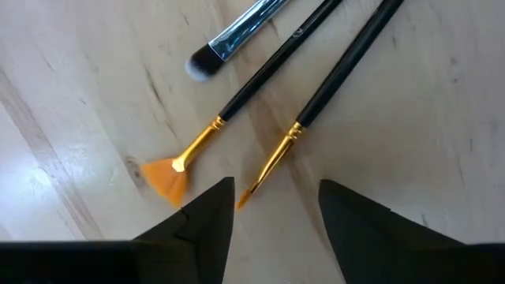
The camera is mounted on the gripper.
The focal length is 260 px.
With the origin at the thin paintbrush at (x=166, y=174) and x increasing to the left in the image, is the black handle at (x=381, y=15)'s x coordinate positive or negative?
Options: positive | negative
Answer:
negative
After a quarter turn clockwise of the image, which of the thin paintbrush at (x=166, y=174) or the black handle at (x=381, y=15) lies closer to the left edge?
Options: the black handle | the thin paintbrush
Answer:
the thin paintbrush
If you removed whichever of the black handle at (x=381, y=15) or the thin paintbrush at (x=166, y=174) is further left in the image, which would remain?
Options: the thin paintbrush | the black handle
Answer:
the black handle
